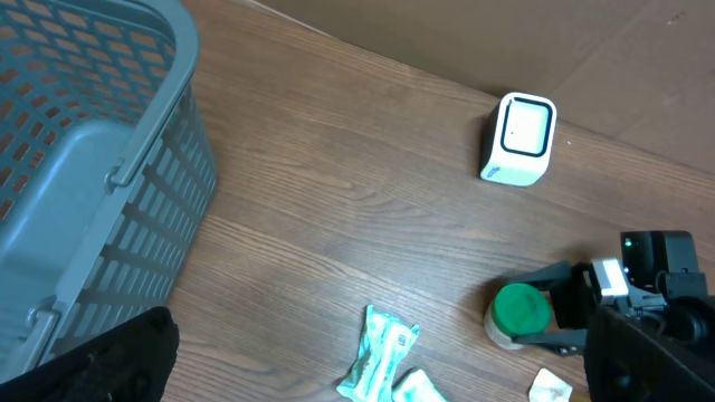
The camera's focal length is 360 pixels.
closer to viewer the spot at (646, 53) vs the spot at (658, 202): The spot at (646, 53)
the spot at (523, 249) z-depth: 57 centimetres
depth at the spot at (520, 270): 55 centimetres
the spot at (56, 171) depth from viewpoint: 51 centimetres
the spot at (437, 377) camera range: 49 centimetres
